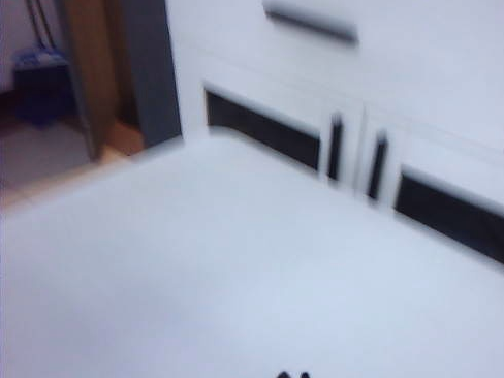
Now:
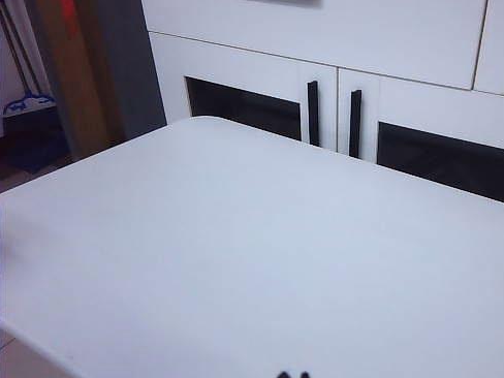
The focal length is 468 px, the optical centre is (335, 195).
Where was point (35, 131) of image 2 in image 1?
[45, 86]
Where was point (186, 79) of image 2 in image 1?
[206, 91]
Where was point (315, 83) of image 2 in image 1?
[340, 116]
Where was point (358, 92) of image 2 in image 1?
[384, 135]
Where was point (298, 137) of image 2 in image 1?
[316, 166]
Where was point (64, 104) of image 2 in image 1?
[76, 67]
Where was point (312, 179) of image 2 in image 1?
[329, 225]
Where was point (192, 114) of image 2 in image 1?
[208, 122]
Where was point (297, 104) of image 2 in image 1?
[318, 132]
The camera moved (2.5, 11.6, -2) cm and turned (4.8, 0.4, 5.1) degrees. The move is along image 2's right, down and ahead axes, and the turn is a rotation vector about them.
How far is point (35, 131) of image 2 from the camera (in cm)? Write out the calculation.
In image 1: (45, 86)
Lens distortion: small
With the camera's turn undone = (45, 86) rotated by (-4.8, -0.4, -5.1) degrees = (38, 152)
Shift in y = 152 − 131 = 21 px
Pixels from centre = 152 − 195 = -43 px
Depth = (focal length × move down − pixels from centre × move ahead) / shift = (468 × 11.6 − (-43) × (-2)) / 21 = (5428.8 − 86) / 21 = 5342.8 / 21 = 254.4 cm
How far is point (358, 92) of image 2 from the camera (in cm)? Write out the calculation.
In image 1: (384, 135)
Lens distortion: small
With the camera's turn undone = (384, 135) rotated by (-4.8, -0.4, -5.1) degrees = (377, 171)
Shift in y = 171 − 92 = 79 px
Pixels from centre = 171 − 195 = -24 px
Depth = (focal length × move down − pixels from centre × move ahead) / shift = (468 × 11.6 − (-24) × (-2)) / 79 = (5428.8 − 48) / 79 = 5380.8 / 79 = 68.1 cm
